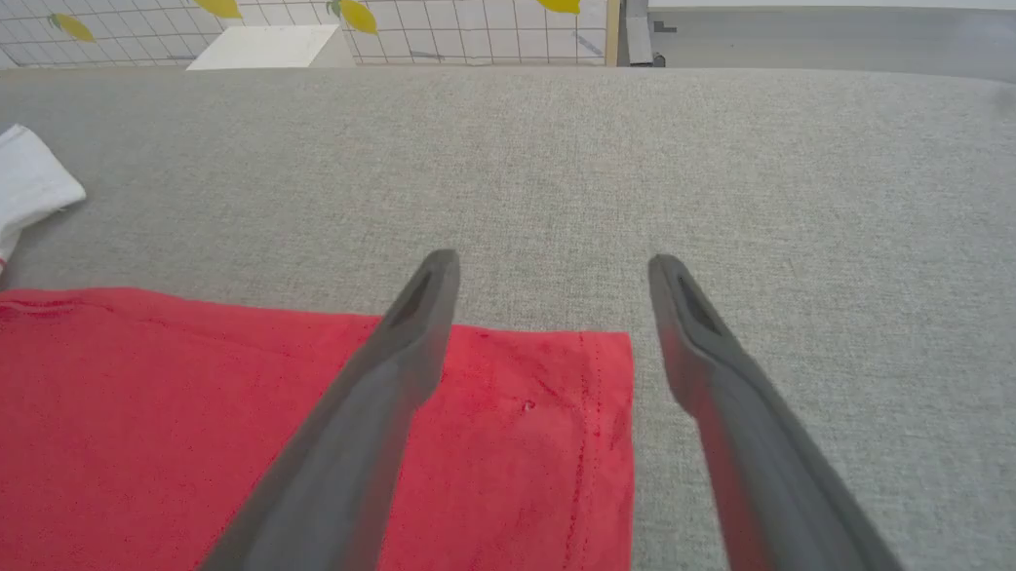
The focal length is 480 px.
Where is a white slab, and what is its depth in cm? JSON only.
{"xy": [253, 46], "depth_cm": 79.6}
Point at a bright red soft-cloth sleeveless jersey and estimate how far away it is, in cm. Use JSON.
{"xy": [114, 401], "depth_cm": 16.5}
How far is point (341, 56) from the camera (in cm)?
81.9
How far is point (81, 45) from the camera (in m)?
0.911
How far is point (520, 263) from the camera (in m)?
0.197
